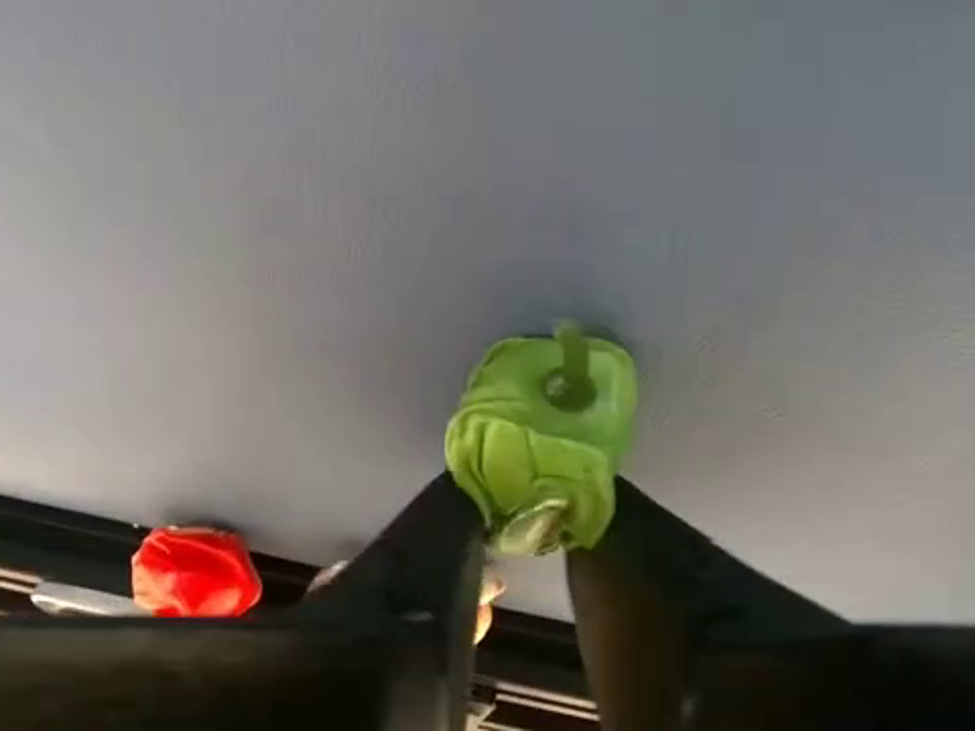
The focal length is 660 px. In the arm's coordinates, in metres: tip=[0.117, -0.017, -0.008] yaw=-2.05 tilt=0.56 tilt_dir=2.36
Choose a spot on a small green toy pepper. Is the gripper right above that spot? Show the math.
Small green toy pepper: pixel (545, 431)
Where the gripper would land: (532, 458)
Offset right in the picture: about 0.002 m
Offset up in the picture: about 0.027 m
Picture right, in the arm's axes = (cos(yaw), sin(yaw)) = (cos(-2.05), sin(-2.05)) = (-0.461, -0.887)
Picture up, in the arm's axes = (-sin(yaw), cos(yaw)) = (0.887, -0.461)
Move = offset right * picture right + offset up * picture up = 0.002 * (-0.461, -0.887) + 0.027 * (0.887, -0.461) = (0.023, -0.014) m
New position = tip + move = (0.117, -0.017) + (0.023, -0.014) = (0.140, -0.031) m
Distance to move = sqrt(0.023^2 + (-0.014)^2) = 0.027 m
Lined up (within 0.02 m)? 0.027 >= 0.02, so no
